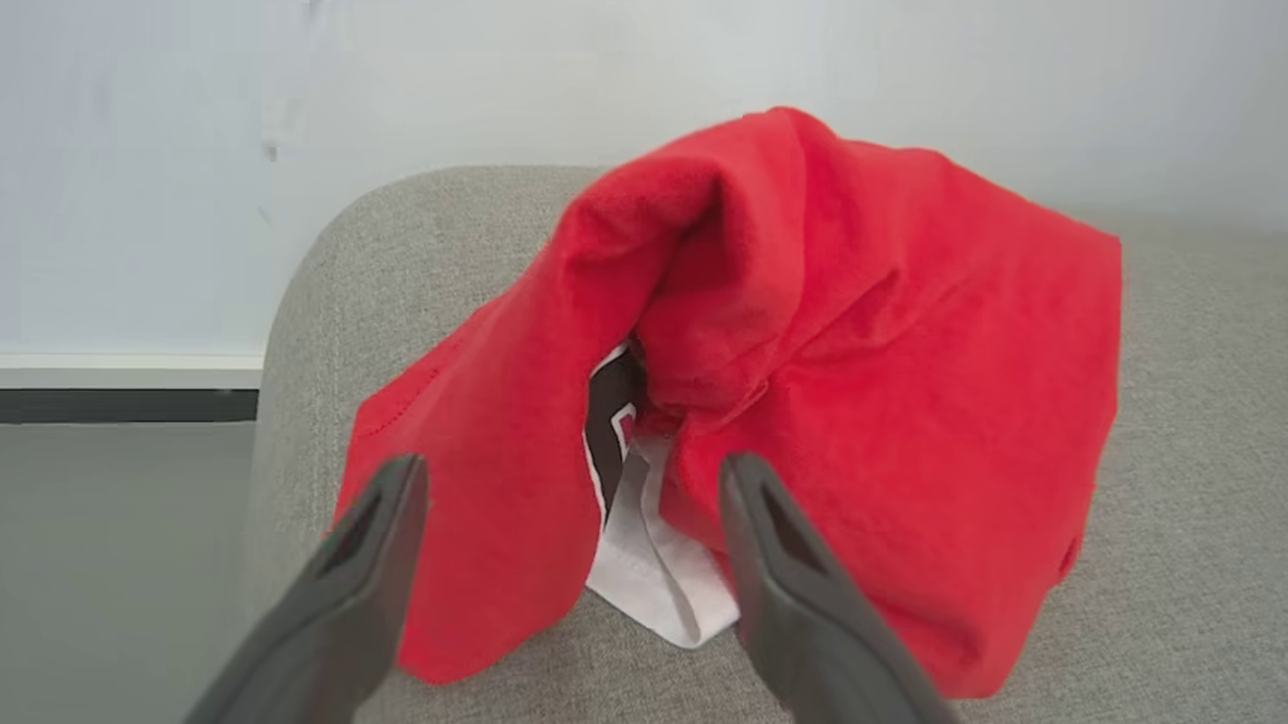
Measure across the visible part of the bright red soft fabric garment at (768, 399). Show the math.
Physical size ≈ 19.9 cm
Edges: (382, 389), (1114, 408)
Size in the image = √((1114 - 382)² + (408 - 389)²) = 732 px
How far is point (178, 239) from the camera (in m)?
0.475
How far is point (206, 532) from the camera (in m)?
0.540
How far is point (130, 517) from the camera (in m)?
0.533
